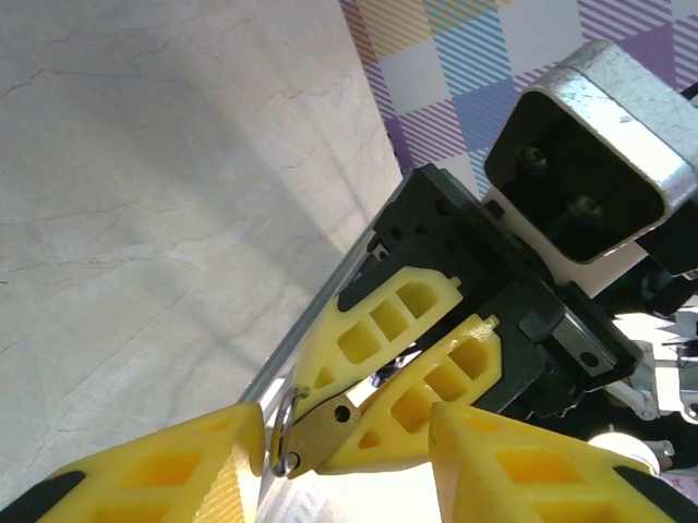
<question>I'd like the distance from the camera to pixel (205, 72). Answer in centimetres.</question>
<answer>The depth is 34cm.</answer>
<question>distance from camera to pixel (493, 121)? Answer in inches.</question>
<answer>The depth is 25in.</answer>
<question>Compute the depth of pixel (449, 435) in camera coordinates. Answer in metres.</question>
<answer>Estimated at 0.08m.</answer>
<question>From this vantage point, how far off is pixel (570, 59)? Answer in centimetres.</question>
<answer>Pixel (570, 59) sits about 10cm away.</answer>
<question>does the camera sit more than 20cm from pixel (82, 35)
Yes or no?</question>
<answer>Yes.</answer>
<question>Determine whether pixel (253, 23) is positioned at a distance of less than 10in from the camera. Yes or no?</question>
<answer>No.</answer>
